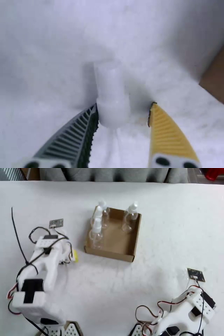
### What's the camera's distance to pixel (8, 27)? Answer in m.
0.098 metres or so.

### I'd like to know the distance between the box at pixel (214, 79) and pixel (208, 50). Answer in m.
About 0.020 metres.

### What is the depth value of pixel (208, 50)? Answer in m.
I'd estimate 0.104 metres.

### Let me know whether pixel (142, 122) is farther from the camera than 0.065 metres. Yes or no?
yes

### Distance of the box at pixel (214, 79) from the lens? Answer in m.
Depth: 0.098 metres.

